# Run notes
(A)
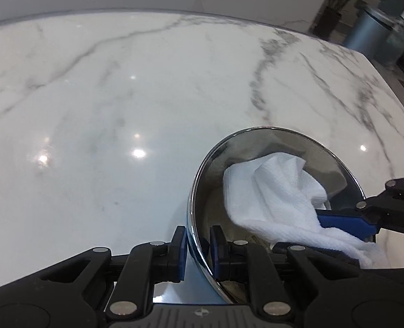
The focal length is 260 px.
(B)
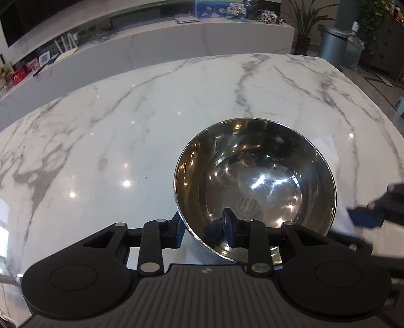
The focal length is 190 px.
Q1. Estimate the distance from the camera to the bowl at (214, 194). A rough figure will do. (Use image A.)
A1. 0.17 m

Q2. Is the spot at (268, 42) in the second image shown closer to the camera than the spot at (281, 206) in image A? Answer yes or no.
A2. no

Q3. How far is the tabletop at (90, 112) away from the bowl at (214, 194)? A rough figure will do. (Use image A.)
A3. 0.15 m

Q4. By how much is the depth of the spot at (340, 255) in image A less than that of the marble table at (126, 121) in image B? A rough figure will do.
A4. 0.16 m

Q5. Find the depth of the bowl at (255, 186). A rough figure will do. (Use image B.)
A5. 0.17 m

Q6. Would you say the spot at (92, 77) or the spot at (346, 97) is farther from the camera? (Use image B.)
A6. the spot at (92, 77)

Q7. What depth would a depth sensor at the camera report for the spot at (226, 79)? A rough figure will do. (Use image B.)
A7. 0.35 m

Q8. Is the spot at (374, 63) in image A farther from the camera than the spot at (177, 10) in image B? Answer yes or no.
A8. yes

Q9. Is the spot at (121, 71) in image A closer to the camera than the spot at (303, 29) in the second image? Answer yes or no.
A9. yes

